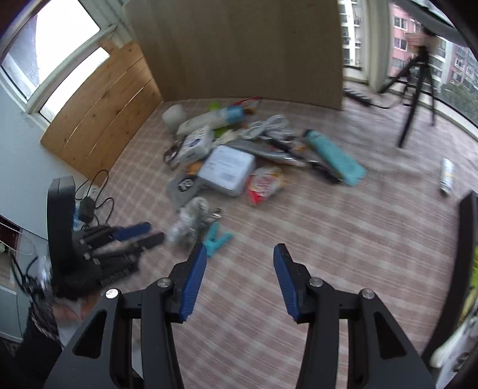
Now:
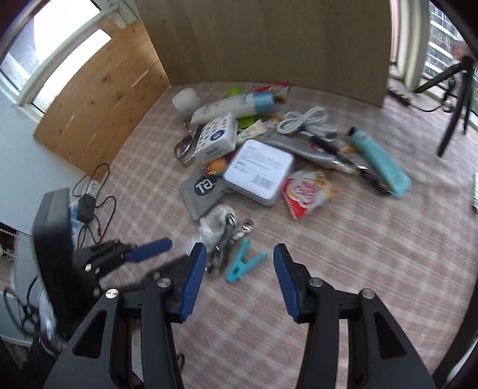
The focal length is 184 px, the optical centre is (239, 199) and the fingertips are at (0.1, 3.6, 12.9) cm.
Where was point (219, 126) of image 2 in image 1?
[197, 136]
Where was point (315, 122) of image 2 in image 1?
[275, 128]
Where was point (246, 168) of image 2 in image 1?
[216, 167]
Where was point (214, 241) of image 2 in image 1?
[190, 224]
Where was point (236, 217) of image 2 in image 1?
[208, 206]
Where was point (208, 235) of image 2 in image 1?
[186, 220]
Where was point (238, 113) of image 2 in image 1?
[214, 125]
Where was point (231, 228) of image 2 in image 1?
[202, 213]
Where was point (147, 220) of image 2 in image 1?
[139, 215]
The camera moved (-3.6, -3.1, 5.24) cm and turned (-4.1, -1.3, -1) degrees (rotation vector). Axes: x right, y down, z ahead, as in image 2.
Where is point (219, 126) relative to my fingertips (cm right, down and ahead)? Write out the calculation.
Match in image 1: (197, 136)
Lens distortion: too large to triangulate
Depth ≈ 23.2 cm
Right of the camera ≈ -2.7 cm
Down from the camera ≈ -9.8 cm
From the fingertips = (right, down, depth) - fingertips = (-2.7, -9.8, 23.2) - (0.1, 3.6, 12.9) = (-2.8, -13.4, 10.3) cm
Between the fingers? no
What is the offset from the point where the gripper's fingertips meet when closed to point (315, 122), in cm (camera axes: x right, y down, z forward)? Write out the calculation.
Match in image 1: (275, 128)
Lens distortion: too large to triangulate
Depth ≈ 21.6 cm
Right of the camera ≈ 10.1 cm
Down from the camera ≈ -10.2 cm
From the fingertips = (right, down, depth) - fingertips = (10.1, -10.2, 21.6) - (0.1, 3.6, 12.9) = (10.0, -13.8, 8.7) cm
Between the fingers? no
